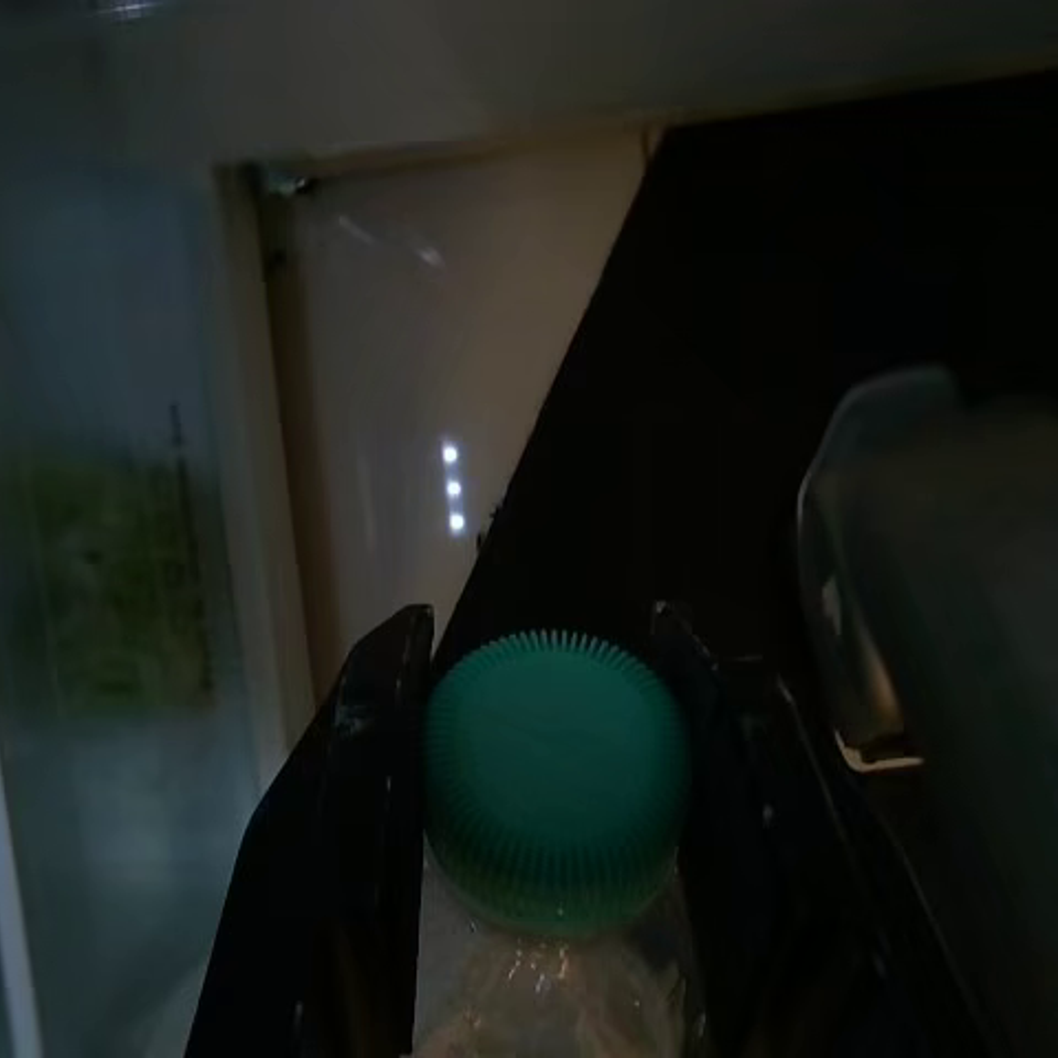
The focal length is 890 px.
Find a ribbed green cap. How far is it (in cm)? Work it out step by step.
Position in the image: (556, 737)
Edges: (557, 633), (557, 933)
Apparent span = 933 - 633 = 300 px
True span ~ 3.0 cm
Distance = focal length * true span / apparent span = 890 * 3.0 / 300 = 8.9 cm
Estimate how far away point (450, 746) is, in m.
0.088
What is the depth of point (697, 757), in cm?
8.8
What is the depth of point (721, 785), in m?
0.081
